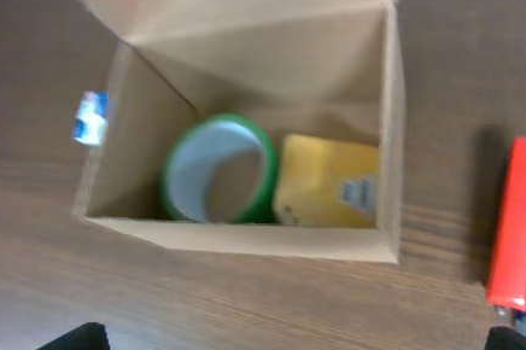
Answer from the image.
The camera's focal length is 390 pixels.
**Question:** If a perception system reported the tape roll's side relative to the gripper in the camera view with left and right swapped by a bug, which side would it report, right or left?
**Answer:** right

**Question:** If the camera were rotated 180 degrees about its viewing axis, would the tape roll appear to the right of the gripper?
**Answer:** yes

